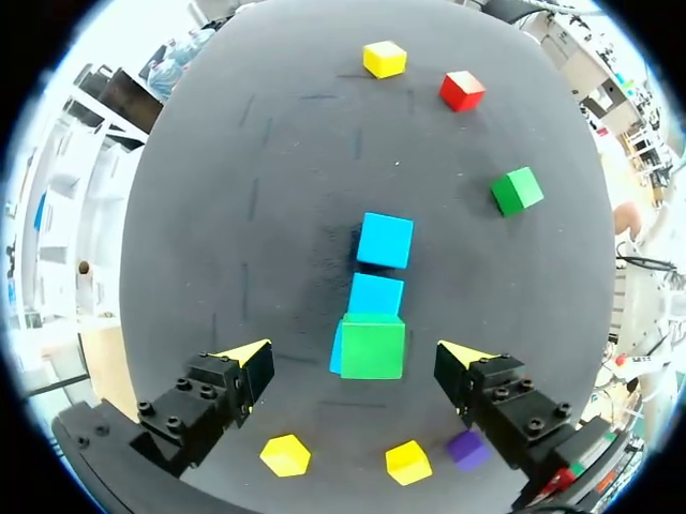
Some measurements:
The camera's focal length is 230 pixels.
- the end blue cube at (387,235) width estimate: 1 inch.
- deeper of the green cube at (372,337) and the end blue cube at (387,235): The end blue cube.
